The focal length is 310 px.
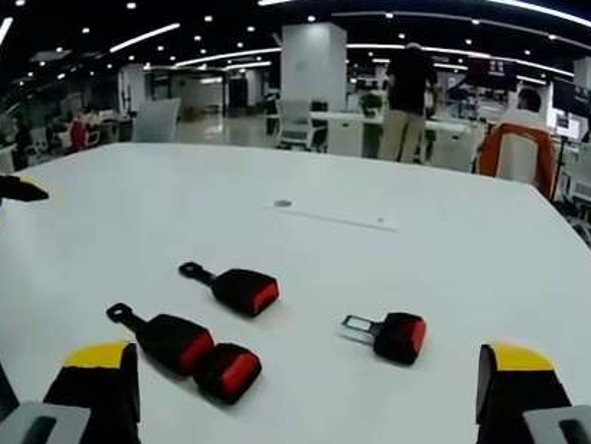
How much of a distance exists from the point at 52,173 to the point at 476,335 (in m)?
1.59

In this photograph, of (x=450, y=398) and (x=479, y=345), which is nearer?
(x=450, y=398)

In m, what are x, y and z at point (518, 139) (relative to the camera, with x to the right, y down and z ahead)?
(1.637, -0.601, 1.753)

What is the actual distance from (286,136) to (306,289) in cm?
313.2

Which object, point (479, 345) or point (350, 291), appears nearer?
point (479, 345)

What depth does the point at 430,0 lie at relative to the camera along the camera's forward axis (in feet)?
11.71

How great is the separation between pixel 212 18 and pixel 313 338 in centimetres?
631.9

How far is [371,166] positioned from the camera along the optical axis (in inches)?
42.31

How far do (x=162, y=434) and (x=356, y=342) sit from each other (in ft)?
0.70

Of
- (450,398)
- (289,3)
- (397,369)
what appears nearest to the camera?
(450,398)

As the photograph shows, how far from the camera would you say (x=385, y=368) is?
0.873 ft

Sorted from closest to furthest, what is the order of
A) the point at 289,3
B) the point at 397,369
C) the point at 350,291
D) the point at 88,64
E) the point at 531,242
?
the point at 397,369
the point at 350,291
the point at 531,242
the point at 289,3
the point at 88,64

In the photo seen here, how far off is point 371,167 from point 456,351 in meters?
0.83

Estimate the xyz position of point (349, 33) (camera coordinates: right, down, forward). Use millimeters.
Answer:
(1150, -4001, 5565)

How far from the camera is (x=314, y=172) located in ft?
3.18

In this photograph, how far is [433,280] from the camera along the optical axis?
404 mm

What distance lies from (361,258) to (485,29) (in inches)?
239.54

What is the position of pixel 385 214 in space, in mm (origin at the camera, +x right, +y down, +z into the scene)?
(195, -17, 642)

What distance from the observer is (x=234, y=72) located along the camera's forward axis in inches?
235.29

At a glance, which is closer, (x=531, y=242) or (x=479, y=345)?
(x=479, y=345)

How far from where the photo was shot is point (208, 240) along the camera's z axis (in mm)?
520

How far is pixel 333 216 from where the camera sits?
62.6 centimetres

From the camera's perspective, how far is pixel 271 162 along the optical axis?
1.10 meters
